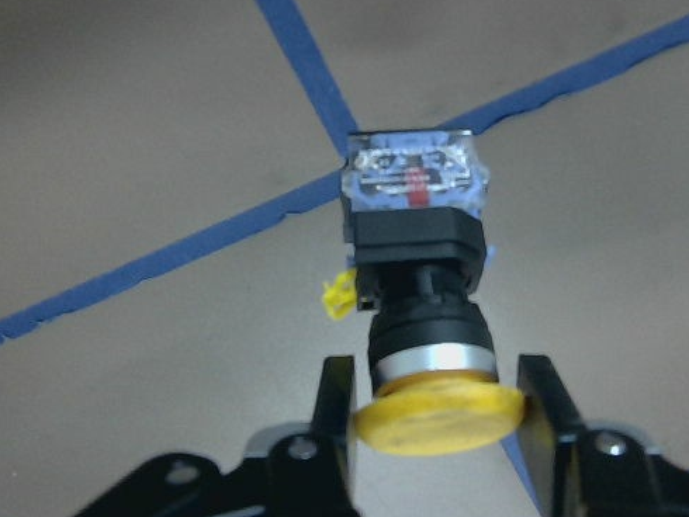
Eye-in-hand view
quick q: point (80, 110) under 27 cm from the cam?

Yes.

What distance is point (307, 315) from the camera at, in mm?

247

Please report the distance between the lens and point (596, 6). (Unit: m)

0.178

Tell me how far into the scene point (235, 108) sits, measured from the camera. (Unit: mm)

195

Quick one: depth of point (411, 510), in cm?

33.2

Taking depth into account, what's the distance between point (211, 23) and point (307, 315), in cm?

11.1

